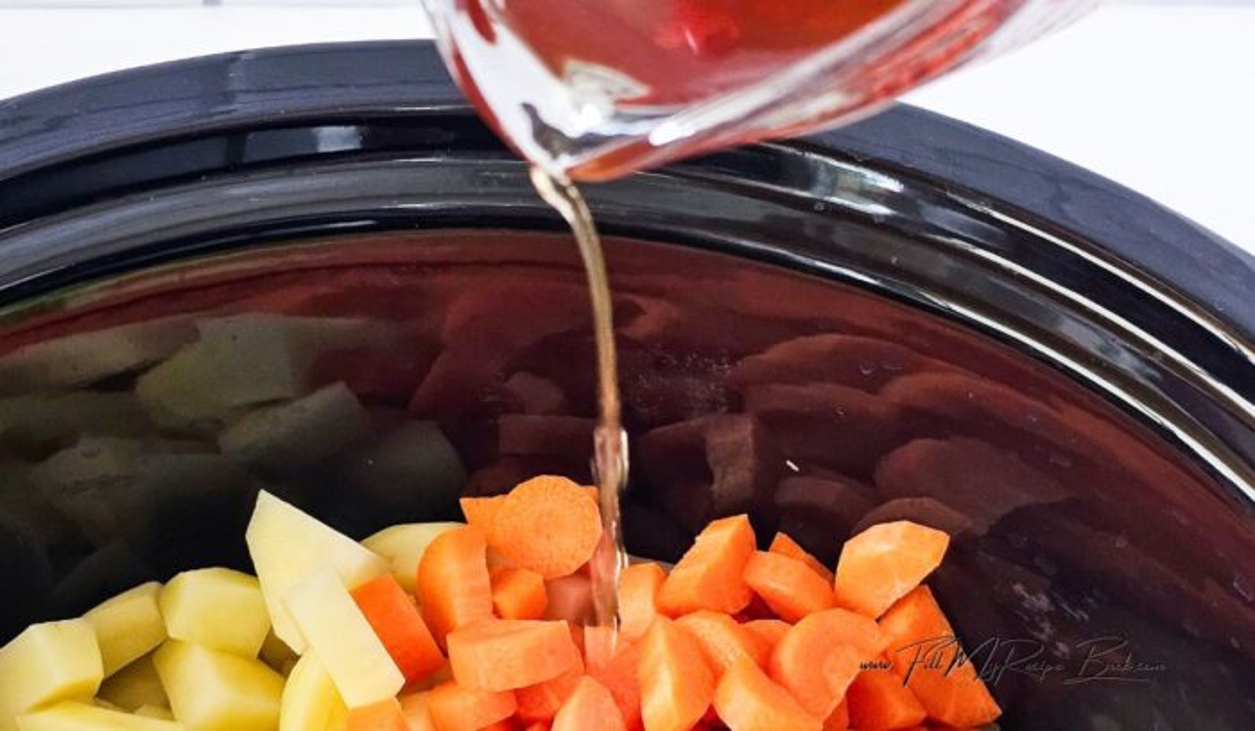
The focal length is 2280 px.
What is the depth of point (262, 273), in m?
0.53
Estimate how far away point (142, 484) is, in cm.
56.8
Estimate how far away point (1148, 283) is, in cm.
50.0
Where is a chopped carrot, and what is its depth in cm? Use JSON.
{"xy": [510, 653], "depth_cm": 56.2}
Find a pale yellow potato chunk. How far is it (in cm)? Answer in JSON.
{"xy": [300, 558], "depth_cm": 56.9}
